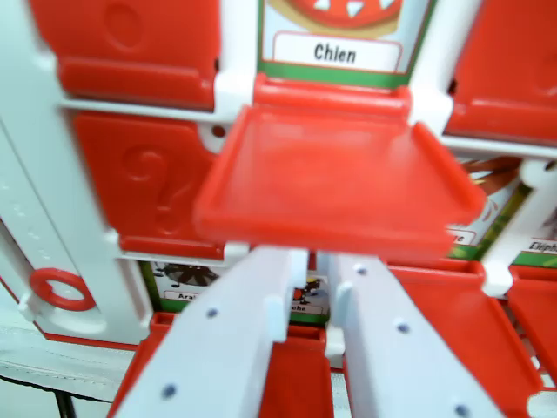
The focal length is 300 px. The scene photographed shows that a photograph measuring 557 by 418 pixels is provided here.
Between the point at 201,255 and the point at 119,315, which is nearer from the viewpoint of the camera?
the point at 201,255

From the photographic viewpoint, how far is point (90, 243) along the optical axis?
74 mm

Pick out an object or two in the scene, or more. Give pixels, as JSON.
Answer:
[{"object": "red ring", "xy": [61, 289]}]

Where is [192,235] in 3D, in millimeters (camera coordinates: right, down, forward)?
(-21, 9, 72)

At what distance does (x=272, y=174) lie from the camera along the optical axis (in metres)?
0.033

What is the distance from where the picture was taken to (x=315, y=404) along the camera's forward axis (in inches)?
3.41

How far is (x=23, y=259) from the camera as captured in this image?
8.7 cm

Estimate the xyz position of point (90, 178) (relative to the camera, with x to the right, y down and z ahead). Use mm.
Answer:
(-40, -4, 64)

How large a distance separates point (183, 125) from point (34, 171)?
3.5 cm

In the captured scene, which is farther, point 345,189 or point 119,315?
point 119,315

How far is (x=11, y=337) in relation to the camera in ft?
0.392

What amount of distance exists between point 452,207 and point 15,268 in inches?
4.31

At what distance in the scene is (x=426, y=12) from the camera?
0.150ft

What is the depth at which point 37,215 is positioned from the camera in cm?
7.4

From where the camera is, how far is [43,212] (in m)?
0.073

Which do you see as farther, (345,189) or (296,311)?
(296,311)

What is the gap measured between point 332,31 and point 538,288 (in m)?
0.079

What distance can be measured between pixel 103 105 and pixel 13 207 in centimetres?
4.3
